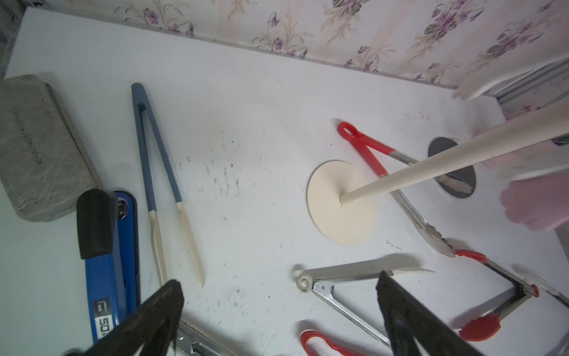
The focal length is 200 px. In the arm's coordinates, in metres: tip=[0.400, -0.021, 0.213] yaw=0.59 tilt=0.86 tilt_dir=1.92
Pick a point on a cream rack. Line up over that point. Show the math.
Cream rack: at (339, 221)
Spot straight below the gripper: (243, 266)
Error right in the image ≈ 0.156 m
Error up in the image ≈ 0.062 m
Image right, in the arm's axes = (cos(yaw), sin(yaw)) = (cos(0.59), sin(0.59)) = (0.831, 0.556)
Image up, in the arm's axes = (-sin(yaw), cos(yaw)) = (-0.556, 0.831)
Move = error right × image right + error up × image up = 0.156 × (0.831, 0.556) + 0.062 × (-0.556, 0.831) = (0.095, 0.138) m
Goal = tip + move = (0.400, -0.021) + (0.095, 0.138) = (0.495, 0.117) m
Distance to move = √(0.095² + 0.138²) = 0.168 m
Lined up to begin with (within 0.02 m)? 0.168 ≥ 0.02, so no
